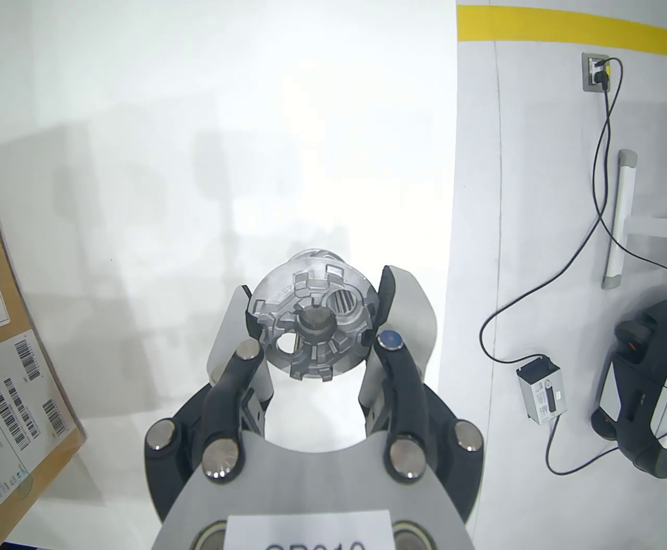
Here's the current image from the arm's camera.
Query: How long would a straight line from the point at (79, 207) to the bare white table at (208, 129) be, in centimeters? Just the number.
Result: 10.7
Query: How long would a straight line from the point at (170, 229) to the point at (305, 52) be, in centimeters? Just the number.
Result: 14.8
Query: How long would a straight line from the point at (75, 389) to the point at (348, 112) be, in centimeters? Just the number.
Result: 31.4
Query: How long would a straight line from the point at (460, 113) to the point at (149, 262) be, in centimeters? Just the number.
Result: 80.2
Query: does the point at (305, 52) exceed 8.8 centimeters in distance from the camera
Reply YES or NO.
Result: YES
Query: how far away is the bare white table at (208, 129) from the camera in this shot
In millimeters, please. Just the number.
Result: 160
